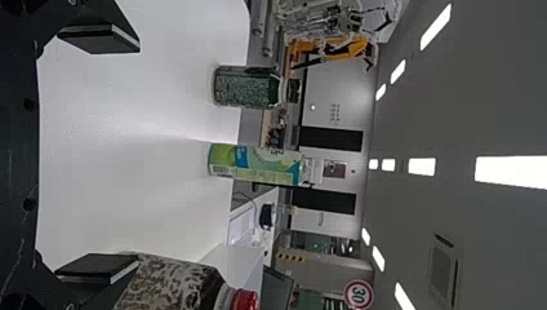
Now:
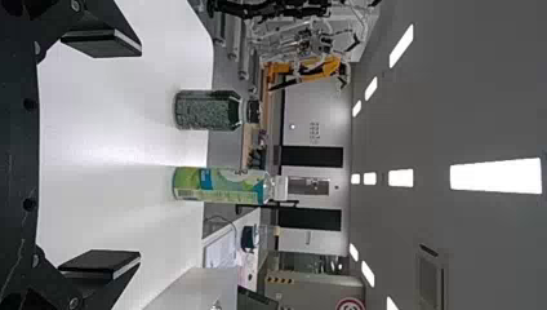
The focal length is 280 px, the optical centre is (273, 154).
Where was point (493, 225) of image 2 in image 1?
[517, 221]
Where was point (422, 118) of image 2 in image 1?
[451, 105]
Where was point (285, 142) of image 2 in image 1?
[304, 123]
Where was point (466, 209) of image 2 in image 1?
[489, 203]
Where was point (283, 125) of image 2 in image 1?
[303, 106]
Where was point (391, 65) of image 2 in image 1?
[422, 47]
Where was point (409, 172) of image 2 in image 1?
[431, 161]
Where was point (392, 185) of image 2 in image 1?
[412, 173]
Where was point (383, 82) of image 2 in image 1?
[412, 65]
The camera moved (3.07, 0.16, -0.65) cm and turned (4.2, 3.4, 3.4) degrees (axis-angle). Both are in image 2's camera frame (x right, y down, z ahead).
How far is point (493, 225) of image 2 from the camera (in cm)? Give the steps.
In image 1: (517, 221)
Lens distortion: small
With the camera's turn undone = (517, 221) rotated by (-4.2, -3.4, -3.4) degrees = (497, 225)
Disparity in x = 497 - 493 = 4 px, too small to triangulate
Depth by eye ≈ 250.6 cm
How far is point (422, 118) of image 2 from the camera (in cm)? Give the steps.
In image 1: (451, 105)
Lens distortion: small
With the camera's turn undone = (451, 105) rotated by (-4.2, -3.4, -3.4) degrees = (424, 118)
Disparity in x = 424 - 422 = 2 px, too small to triangulate
Depth by eye ≈ 428.8 cm
